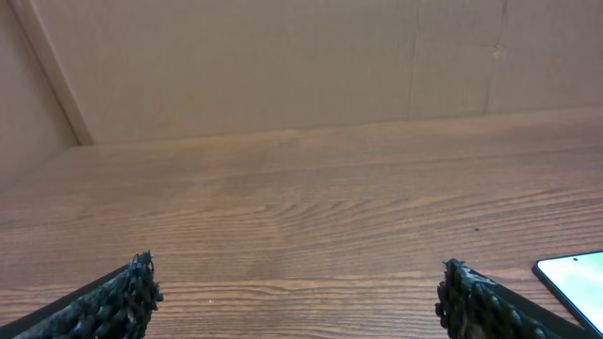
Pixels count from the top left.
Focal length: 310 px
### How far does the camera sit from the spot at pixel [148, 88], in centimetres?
About 60.3 centimetres

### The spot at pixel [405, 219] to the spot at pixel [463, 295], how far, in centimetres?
About 28.0 centimetres

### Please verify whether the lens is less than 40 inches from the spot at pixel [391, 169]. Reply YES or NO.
YES

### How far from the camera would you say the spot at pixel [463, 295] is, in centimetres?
About 8.7 centimetres

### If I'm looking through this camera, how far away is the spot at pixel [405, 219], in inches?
About 14.0 inches

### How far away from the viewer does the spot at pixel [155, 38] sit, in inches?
About 21.9 inches

